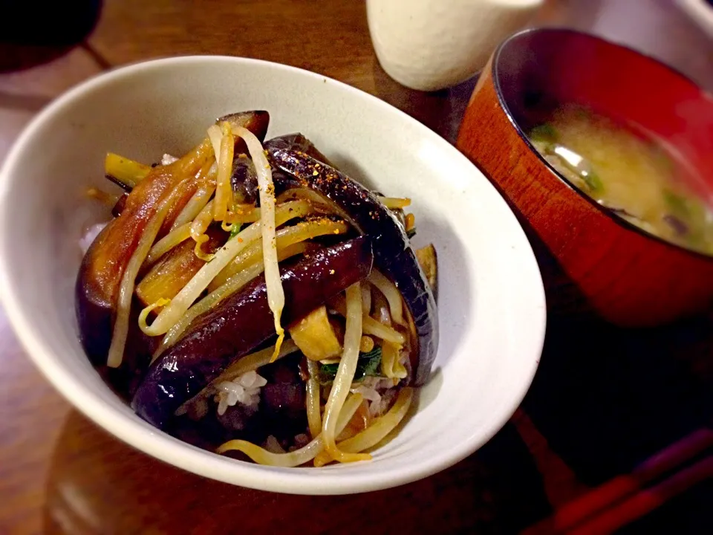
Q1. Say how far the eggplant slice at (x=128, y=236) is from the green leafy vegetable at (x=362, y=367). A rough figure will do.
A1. Straight line: 7 centimetres.

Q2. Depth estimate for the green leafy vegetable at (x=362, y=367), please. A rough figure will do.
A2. 19 centimetres, roughly.

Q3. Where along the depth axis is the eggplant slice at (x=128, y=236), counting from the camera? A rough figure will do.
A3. 18 centimetres or so.

